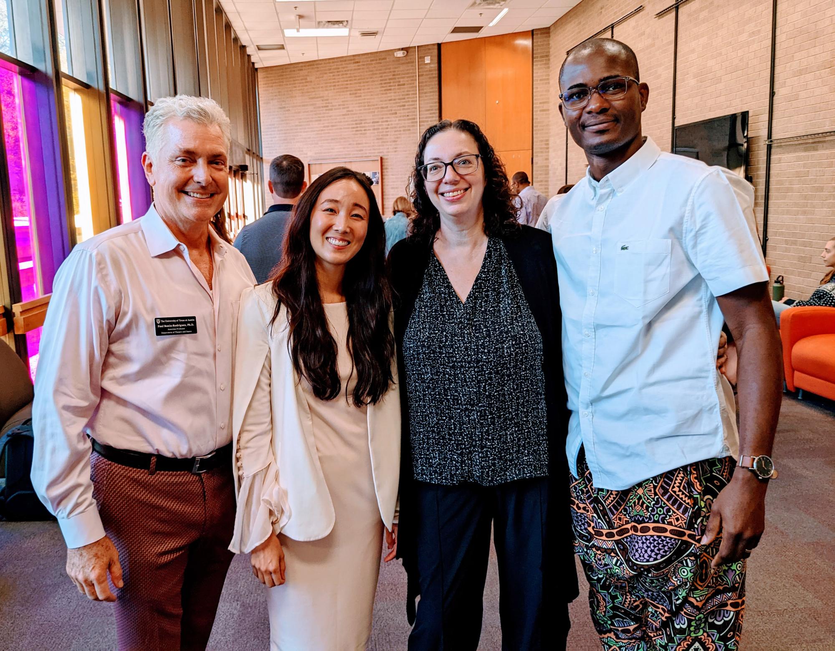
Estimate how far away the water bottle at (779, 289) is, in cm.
682.8
